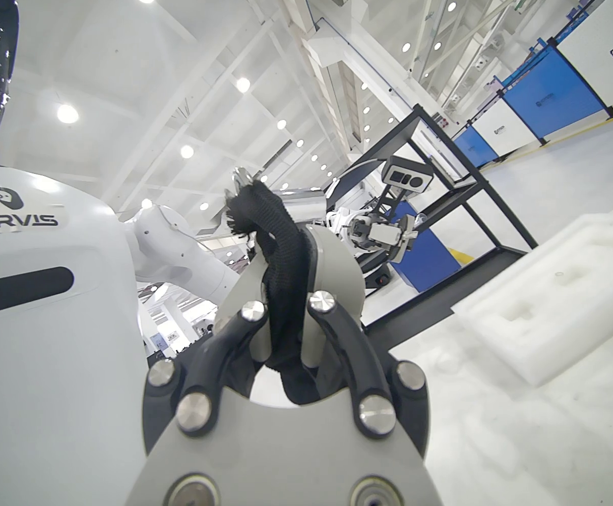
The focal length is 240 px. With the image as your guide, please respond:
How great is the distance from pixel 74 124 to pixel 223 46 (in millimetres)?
2353

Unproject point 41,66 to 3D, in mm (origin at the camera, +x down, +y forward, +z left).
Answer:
(-2073, 2187, 2933)

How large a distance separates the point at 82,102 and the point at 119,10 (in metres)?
1.250

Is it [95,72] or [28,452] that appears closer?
[28,452]

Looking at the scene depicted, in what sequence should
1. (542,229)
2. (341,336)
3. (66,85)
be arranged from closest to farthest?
1. (341,336)
2. (542,229)
3. (66,85)

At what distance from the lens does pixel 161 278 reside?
0.425 meters

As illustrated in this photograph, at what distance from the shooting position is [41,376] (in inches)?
7.04

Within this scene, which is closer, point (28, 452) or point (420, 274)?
point (28, 452)

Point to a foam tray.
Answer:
[553,303]

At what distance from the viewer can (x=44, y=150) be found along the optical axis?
2.911 meters

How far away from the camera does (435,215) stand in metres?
0.871

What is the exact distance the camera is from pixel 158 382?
0.218 feet

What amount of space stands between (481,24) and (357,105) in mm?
2744

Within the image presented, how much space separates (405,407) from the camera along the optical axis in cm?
6.5

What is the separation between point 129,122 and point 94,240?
14.644 ft

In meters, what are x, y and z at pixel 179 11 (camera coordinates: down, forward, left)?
(-2.961, 2.631, 1.560)

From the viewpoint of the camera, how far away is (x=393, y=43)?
4.672m

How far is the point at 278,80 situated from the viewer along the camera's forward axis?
4.492m
